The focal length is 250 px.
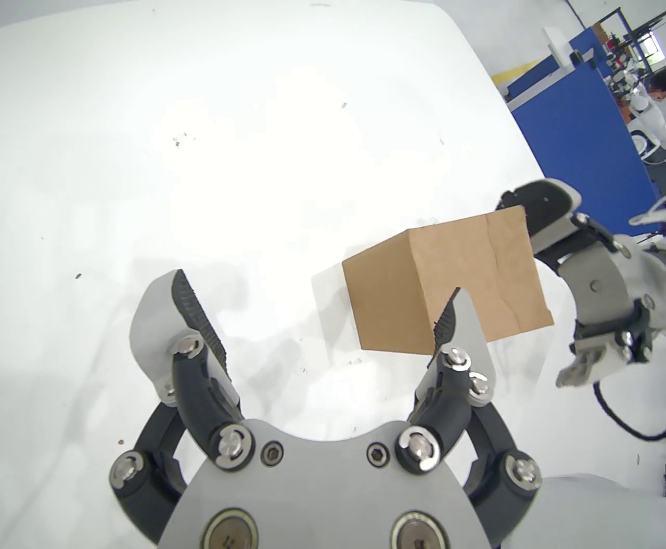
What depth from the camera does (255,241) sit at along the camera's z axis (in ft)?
0.618

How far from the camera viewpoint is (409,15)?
369 mm

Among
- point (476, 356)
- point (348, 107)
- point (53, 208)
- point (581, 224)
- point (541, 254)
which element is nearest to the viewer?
point (476, 356)

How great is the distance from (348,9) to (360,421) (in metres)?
0.479

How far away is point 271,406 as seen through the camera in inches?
6.76

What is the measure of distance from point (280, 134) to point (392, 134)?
146 millimetres

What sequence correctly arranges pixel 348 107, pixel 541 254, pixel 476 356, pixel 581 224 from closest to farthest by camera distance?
1. pixel 476 356
2. pixel 581 224
3. pixel 541 254
4. pixel 348 107

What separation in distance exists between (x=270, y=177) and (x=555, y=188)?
0.211m

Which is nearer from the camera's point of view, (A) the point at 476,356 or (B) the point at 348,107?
(A) the point at 476,356

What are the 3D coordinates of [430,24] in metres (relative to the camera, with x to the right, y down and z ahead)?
(0.183, -0.444, 0.395)

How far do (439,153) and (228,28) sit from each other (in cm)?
27.6

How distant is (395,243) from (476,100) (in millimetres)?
448

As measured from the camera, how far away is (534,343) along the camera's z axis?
1.168 ft

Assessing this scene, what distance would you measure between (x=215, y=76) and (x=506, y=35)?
435.1 centimetres

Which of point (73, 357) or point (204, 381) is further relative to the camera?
point (73, 357)

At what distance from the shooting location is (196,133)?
0.598 ft

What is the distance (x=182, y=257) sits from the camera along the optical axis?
0.163 metres

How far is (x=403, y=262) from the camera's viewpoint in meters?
0.156

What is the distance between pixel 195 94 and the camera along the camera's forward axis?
0.613 feet

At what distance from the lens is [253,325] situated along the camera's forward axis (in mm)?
176

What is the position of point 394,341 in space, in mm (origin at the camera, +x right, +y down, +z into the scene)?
(50, 43, 177)

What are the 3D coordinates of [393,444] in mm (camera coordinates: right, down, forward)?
(17, 40, 59)

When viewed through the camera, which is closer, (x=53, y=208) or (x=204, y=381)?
(x=204, y=381)
